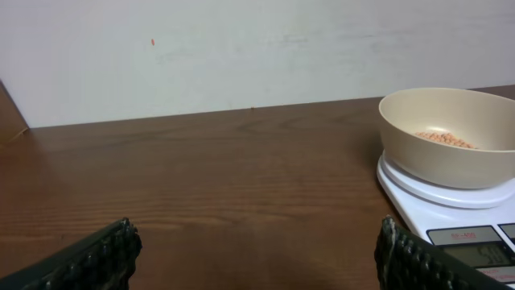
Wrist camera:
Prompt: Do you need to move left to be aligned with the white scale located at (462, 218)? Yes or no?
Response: No.

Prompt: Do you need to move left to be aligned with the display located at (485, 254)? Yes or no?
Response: No.

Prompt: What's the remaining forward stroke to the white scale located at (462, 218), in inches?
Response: 5.4 in.

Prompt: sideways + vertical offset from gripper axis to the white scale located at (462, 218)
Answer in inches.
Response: 8.3 in to the right and 4.5 in down.

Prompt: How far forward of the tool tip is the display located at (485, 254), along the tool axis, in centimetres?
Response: 9.8 cm.

